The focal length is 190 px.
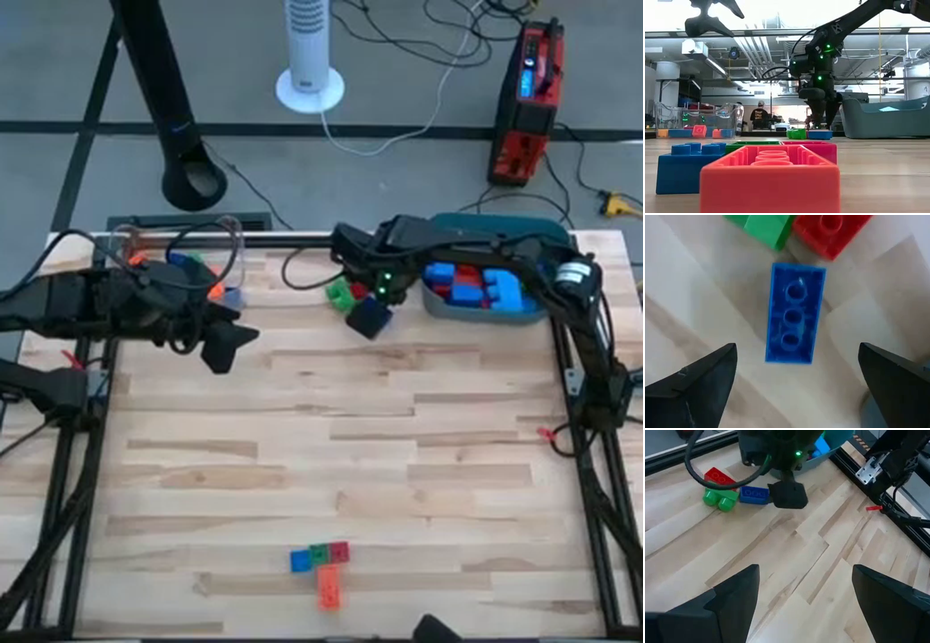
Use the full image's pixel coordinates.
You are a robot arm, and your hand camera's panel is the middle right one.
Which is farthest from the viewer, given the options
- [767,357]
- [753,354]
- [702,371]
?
[753,354]

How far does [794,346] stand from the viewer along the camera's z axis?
127 mm

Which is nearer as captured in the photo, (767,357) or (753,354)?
(767,357)

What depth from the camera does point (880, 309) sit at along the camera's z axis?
14.9cm

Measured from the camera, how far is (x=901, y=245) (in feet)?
0.445

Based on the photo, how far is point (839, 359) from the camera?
0.159 metres

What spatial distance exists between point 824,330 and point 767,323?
0.145 ft

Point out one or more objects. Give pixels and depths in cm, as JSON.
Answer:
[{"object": "blue brick", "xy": [794, 313], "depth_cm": 12.3}]

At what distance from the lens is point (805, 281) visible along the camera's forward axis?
0.381ft

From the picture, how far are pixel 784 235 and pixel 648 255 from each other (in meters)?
0.093

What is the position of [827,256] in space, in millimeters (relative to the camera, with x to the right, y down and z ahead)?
(23, -38, 112)

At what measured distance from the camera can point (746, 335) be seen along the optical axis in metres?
0.147

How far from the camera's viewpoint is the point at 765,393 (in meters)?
0.163

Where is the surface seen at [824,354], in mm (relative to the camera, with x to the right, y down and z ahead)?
(30, 27, 157)

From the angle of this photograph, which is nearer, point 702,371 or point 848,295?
point 702,371

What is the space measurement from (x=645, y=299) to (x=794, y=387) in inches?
5.20

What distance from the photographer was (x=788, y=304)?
0.120m

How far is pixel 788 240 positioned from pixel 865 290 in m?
0.066
